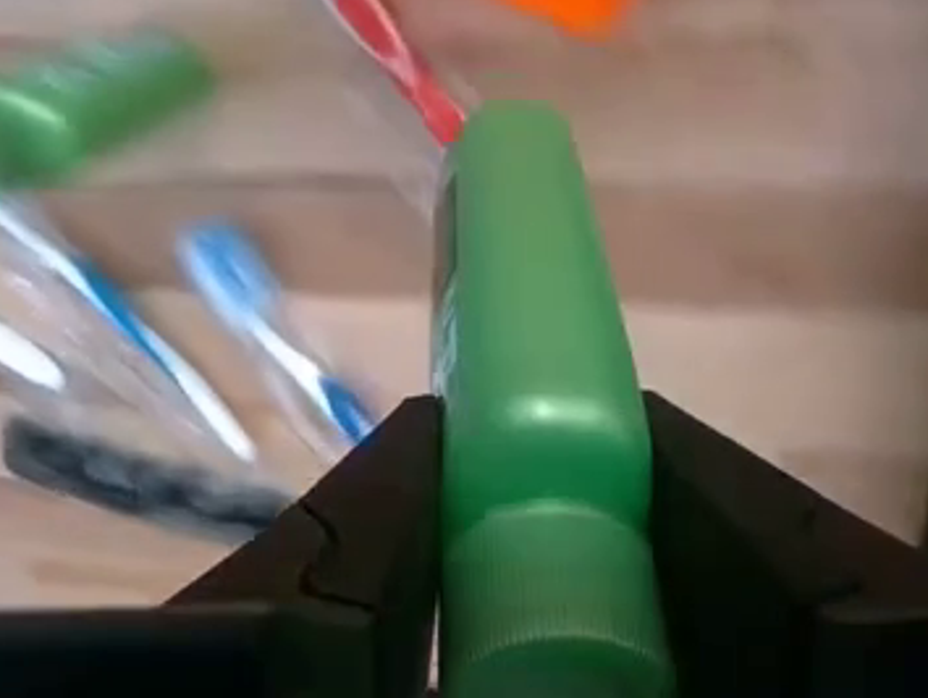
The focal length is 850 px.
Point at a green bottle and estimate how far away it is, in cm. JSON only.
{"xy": [557, 659], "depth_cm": 7.5}
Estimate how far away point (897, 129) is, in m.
0.238
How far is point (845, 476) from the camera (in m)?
0.288
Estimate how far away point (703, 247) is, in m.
0.261
